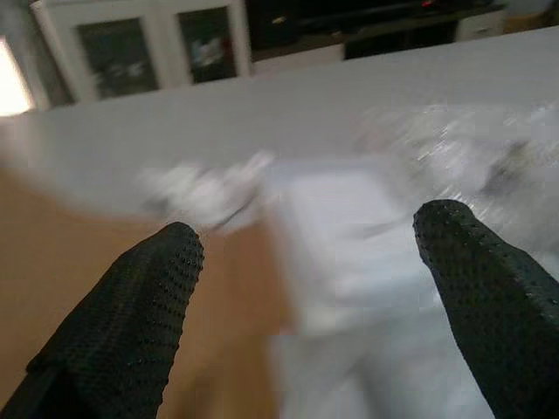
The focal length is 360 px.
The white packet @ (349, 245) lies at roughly 6.8 in from the camera.
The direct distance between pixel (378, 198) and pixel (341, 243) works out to 2.1 in.
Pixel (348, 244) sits 6.8 in from the camera.
